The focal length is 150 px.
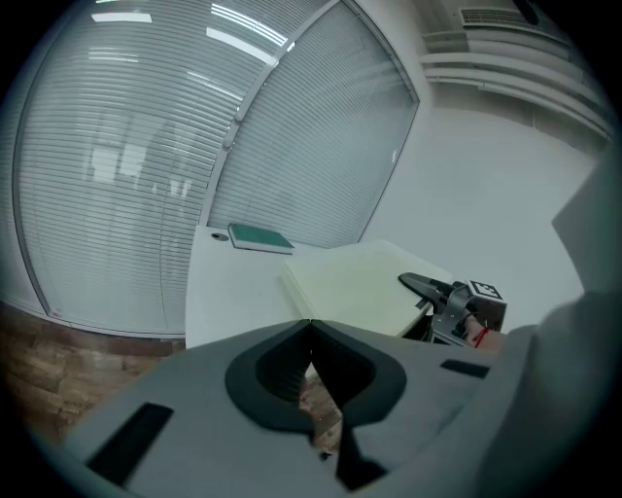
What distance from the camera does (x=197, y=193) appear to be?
466 millimetres

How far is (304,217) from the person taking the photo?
2.681 ft

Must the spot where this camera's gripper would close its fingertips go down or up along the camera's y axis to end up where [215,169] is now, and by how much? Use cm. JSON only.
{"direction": "up", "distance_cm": 34.8}

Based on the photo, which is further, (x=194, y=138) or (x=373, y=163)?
(x=373, y=163)

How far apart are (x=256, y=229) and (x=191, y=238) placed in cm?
28.8

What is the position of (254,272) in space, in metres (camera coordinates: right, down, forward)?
(-0.163, 0.070, 0.399)

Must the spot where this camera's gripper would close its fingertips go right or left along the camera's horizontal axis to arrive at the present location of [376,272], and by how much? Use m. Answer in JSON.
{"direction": "right", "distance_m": 0.122}

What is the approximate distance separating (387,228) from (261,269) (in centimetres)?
101.3

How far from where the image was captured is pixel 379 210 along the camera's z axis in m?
1.13

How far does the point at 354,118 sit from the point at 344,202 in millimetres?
523

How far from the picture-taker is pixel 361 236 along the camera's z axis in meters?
1.22

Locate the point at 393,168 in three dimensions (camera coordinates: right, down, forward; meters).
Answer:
(0.681, -0.665, 1.045)

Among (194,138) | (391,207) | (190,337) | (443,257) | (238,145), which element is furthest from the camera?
(391,207)

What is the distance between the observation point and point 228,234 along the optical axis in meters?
0.55

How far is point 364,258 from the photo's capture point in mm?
320

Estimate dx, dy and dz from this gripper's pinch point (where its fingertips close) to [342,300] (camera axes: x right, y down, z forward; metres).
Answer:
(0.040, 0.026, 0.104)

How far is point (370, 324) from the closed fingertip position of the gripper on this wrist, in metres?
0.11

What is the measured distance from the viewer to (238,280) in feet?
1.10

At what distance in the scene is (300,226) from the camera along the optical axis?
828 mm

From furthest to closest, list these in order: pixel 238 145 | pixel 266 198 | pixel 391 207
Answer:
pixel 391 207 → pixel 266 198 → pixel 238 145

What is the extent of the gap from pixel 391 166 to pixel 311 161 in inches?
30.19

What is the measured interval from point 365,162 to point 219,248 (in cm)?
97.6

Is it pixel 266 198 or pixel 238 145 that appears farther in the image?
pixel 266 198

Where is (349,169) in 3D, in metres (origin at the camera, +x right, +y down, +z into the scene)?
(0.233, -0.483, 0.823)

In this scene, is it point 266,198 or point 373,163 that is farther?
point 373,163

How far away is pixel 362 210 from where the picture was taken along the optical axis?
1.07 metres

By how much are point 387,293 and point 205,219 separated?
2.163 ft
